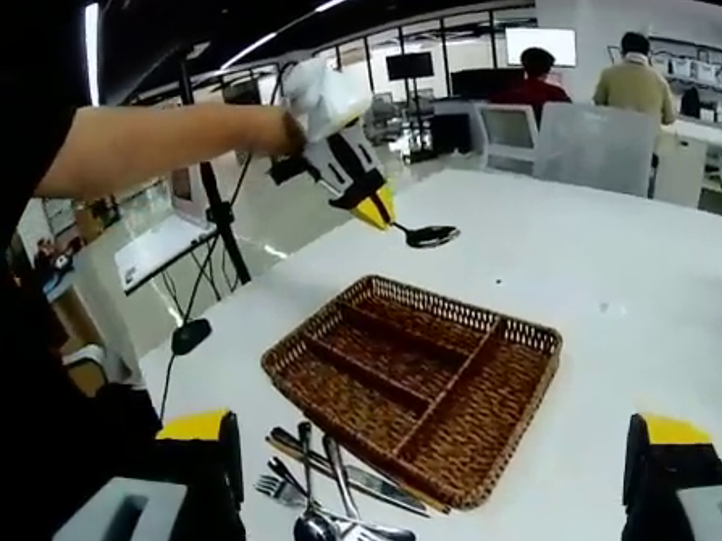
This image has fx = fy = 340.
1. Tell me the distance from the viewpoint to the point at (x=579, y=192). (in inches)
33.6 in
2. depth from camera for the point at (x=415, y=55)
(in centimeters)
383.8 cm
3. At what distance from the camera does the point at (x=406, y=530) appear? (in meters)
0.272 m
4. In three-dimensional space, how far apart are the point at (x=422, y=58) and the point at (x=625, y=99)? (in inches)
121.9 in
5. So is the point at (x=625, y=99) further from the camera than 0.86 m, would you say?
Yes
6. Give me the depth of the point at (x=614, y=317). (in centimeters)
42.9 cm
